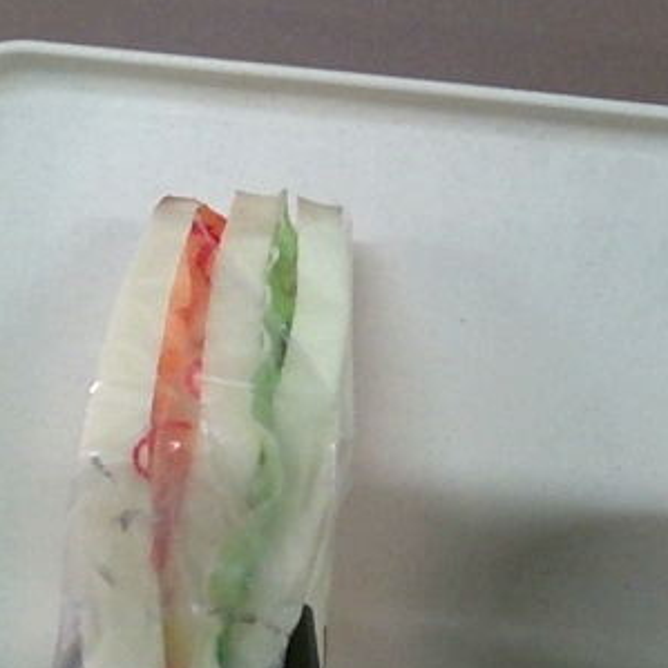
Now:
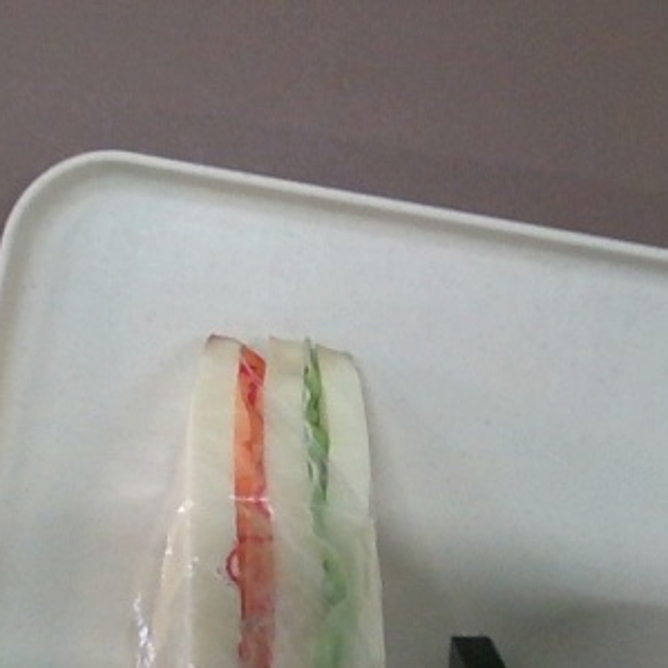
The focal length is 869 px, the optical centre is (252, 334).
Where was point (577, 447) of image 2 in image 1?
[566, 341]
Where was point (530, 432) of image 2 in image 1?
[512, 327]
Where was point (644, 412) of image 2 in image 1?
[640, 295]
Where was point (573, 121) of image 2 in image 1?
out of view
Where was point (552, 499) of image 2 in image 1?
[541, 401]
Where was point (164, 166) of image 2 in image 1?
[75, 54]
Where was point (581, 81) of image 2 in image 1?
out of view
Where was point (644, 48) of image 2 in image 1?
out of view
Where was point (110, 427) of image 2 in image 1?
[40, 357]
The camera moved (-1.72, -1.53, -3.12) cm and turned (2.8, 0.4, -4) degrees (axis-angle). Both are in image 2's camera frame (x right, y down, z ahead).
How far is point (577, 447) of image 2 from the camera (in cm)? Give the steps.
In image 1: (566, 341)
Lens distortion: small
Without the rotation = (566, 341) rotated by (-2.8, -0.4, 4) degrees = (557, 405)
Shift in y = 405 - 447 = -42 px
Pixels from centre = 405 - 334 = 71 px
Depth = (focal length * move down - pixels from centre * move ahead) / shift = (869 * (-1.53) - 71 * (-3.12)) / (-42) = (-1329.57 - (-221.52)) / (-42) = -1108.05 / (-42) = 26.4 cm
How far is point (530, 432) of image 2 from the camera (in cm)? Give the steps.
In image 1: (512, 327)
Lens distortion: small
Without the rotation = (512, 327) rotated by (-2.8, -0.4, 4) degrees = (504, 387)
Shift in y = 387 - 432 = -45 px
Pixels from centre = 387 - 334 = 53 px
Depth = (focal length * move down - pixels from centre * move ahead) / shift = (869 * (-1.53) - 53 * (-3.12)) / (-45) = (-1329.57 - (-165.36)) / (-45) = -1164.21 / (-45) = 25.9 cm
